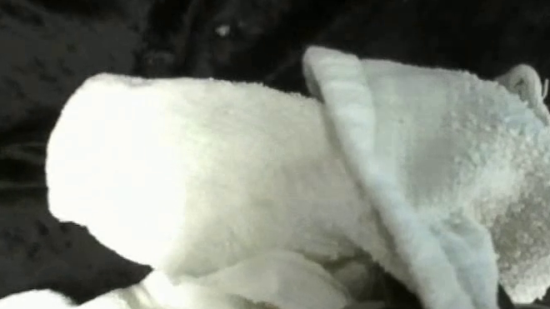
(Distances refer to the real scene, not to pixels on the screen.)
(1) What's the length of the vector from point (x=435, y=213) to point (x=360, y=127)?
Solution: approx. 29 millimetres
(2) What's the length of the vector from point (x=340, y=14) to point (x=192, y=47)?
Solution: approx. 61 millimetres
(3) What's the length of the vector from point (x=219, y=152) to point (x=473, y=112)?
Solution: approx. 70 millimetres
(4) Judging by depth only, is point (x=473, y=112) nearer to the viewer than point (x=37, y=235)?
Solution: yes
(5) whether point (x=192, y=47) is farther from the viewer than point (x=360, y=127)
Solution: yes
